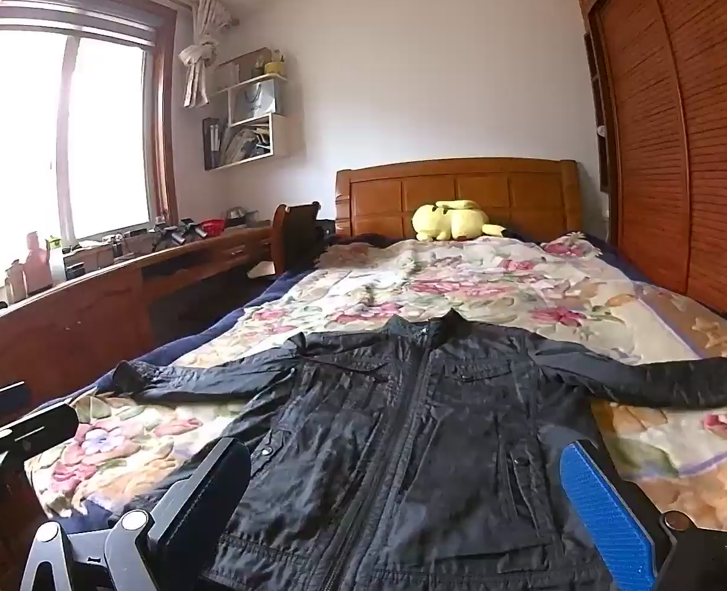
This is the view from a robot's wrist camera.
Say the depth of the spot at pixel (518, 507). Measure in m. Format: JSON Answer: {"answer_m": 0.23}
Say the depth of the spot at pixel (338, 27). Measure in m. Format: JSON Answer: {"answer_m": 1.97}
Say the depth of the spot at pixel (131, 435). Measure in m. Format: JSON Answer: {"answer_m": 0.50}
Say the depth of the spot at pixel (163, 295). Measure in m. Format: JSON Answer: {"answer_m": 1.45}
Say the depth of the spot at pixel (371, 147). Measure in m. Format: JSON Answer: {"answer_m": 2.14}
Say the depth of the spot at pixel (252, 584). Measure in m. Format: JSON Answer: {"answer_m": 0.18}
